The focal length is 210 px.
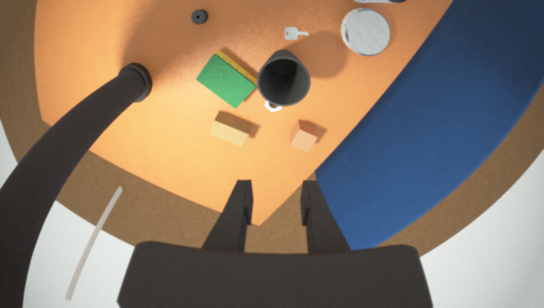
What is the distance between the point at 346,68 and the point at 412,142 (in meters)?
0.427

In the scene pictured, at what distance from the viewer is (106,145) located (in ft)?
1.630

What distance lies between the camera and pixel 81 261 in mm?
1269

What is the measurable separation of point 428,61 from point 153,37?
2.970 ft

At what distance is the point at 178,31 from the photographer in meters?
0.314

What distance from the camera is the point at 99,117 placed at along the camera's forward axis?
242mm

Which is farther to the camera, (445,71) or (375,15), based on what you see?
(445,71)

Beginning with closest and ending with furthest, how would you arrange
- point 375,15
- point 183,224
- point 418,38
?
point 375,15
point 418,38
point 183,224

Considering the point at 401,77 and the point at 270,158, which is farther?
the point at 401,77

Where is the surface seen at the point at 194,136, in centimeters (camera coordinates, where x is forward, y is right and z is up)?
(46.7, -18.1, 4.0)

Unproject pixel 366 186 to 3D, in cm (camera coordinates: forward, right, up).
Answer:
(72.4, 35.5, -12.2)

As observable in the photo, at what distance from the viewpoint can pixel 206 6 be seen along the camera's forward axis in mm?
288

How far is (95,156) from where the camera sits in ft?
5.895

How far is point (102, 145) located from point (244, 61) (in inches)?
20.25

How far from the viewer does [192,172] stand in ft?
1.777

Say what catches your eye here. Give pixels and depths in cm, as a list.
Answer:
- gear (199,17): 28.5 cm
- box (230,129): 39.9 cm
- can (365,31): 27.5 cm
- key (293,33): 31.5 cm
- sponge (226,79): 34.5 cm
- cup (283,79): 34.9 cm

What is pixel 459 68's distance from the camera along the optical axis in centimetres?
45.6

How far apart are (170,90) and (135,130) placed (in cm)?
17.2
